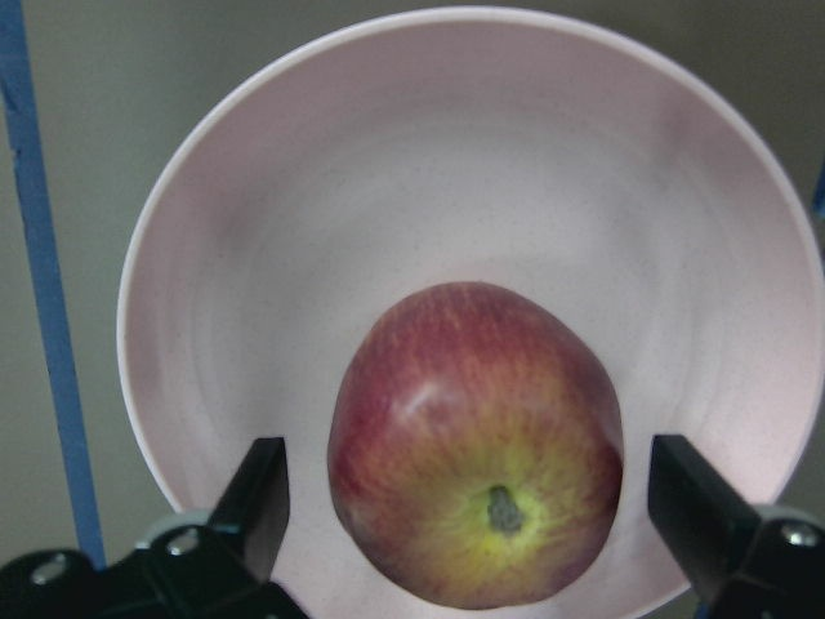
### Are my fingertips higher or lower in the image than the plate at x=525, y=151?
In the image, the fingertips appear lower than the plate at x=525, y=151.

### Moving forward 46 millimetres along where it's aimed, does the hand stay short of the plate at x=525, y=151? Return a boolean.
False

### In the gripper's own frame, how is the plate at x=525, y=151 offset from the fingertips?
Go 0.6 inches right, 3.1 inches up and 0.9 inches forward.

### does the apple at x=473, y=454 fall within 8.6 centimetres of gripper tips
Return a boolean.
True

